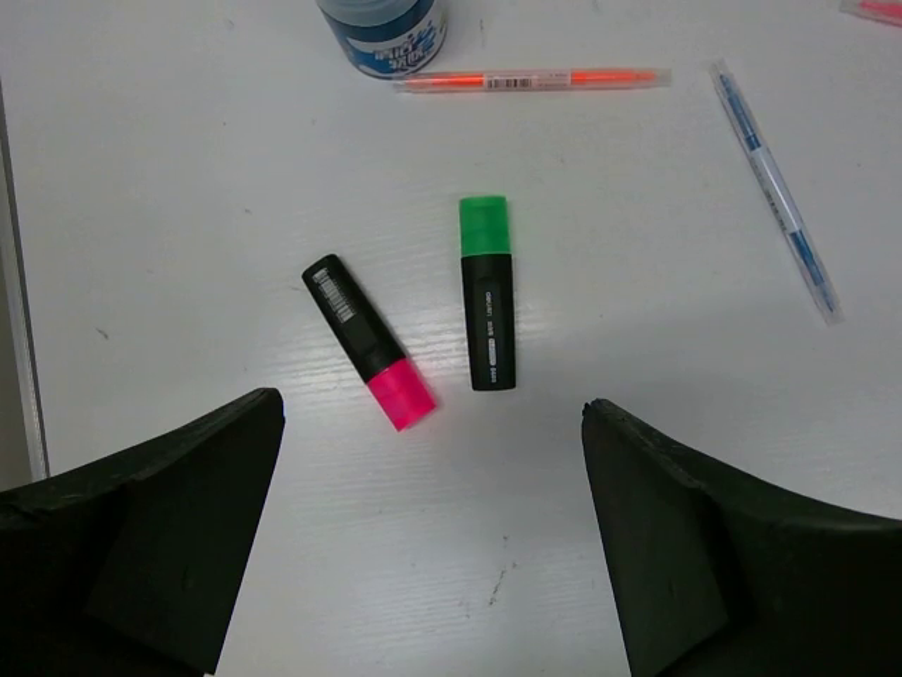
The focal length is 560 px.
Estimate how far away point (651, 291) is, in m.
0.299
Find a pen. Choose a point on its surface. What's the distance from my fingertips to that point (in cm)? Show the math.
Where the fingertips would meet: at (428, 405), depth ≈ 14.9 cm
Pen: at (771, 182), depth ≈ 29.1 cm
Ahead = object depth − fingertip depth = 29.1 − 14.9 = 14.2 cm
Right of the fingertips ≈ 17.6 cm
Down from the fingertips ≈ -10.2 cm
Total distance = √(ahead² + right² + down²) = √(14.2² + 17.6² + (-10.2)²) = 24.8 cm
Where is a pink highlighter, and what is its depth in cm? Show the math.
Position in the image: (381, 360)
Opposite edges: (316, 264), (419, 419)
Apparent size = √((419 − 316)² + (419 − 264)²) = 186 px
Real size ≈ 10.3 cm
Depth = focal length × real size / apparent size = 560 × 10.3 / 186 = 31.0 cm
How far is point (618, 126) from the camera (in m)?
0.303
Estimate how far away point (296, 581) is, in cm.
31.6
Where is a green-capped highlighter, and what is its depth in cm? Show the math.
Position in the image: (486, 261)
Opposite edges: (484, 196), (492, 389)
Apparent size = √((492 − 484)² + (389 − 196)²) = 193 px
Real size ≈ 10.4 cm
Depth = focal length × real size / apparent size = 560 × 10.4 / 193 = 30.2 cm
